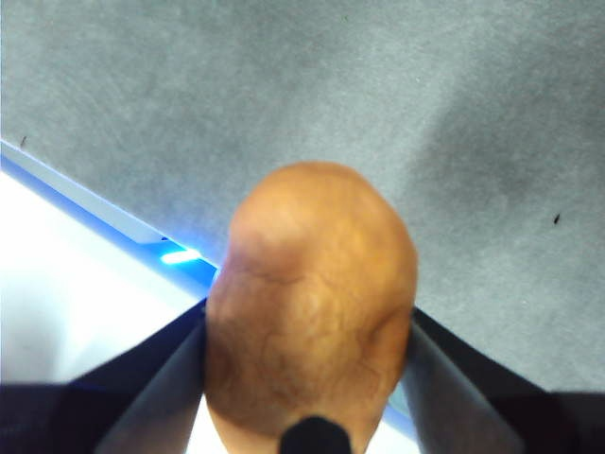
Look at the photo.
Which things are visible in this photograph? The photograph shows a rounded, potato-like object, dark gripper fingers, a grey surface, and a white area with a bright blue light at its edge.
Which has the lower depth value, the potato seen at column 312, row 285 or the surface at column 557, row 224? the potato seen at column 312, row 285
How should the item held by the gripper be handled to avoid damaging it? It should be held with a firm but gentle grip so that its surface is not bruised or dropped.
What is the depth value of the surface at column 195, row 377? 107 millimetres
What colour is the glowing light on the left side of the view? The glowing light is bright blue.
